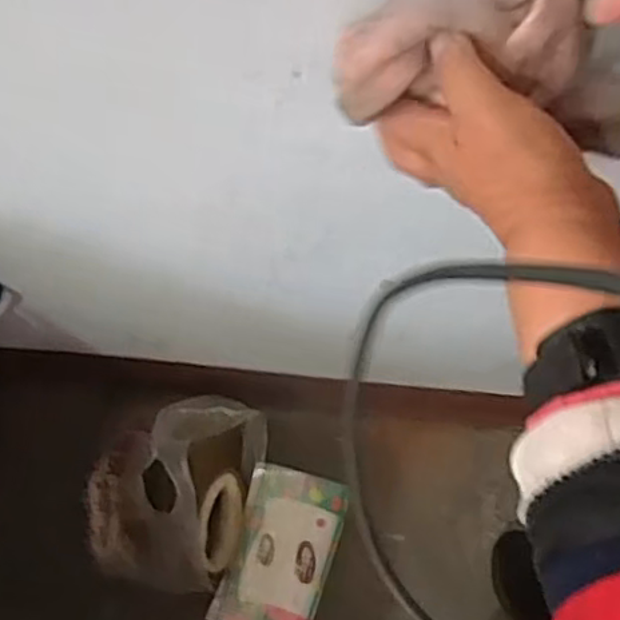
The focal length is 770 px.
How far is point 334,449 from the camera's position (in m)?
1.08

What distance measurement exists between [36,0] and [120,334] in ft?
1.60

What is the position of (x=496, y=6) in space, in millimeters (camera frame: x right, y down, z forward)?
(82, -130, 380)

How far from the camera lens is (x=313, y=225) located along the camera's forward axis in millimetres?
613

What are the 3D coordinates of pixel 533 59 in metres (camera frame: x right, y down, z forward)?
(0.098, -0.106, 0.375)

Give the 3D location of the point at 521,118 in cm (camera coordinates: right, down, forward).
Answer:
(8.6, -7.5, 34.3)

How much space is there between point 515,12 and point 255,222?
27.9 centimetres

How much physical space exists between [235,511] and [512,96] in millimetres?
658

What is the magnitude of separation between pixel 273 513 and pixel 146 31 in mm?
574

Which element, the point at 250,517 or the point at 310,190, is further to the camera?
the point at 250,517

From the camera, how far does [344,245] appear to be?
2.096 ft

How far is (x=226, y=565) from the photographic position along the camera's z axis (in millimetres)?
865

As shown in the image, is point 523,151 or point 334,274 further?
point 334,274

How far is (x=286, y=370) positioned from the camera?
94.0 cm

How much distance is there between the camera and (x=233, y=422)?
0.89 m

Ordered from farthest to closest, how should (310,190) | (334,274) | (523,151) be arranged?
1. (334,274)
2. (310,190)
3. (523,151)

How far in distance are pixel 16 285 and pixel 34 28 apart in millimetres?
352

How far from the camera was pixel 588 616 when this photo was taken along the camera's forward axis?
0.25 m

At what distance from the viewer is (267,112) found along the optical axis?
49.3 cm

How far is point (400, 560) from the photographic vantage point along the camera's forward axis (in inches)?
39.67

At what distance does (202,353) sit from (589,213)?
2.083ft

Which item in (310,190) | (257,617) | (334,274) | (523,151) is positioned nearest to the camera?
(523,151)
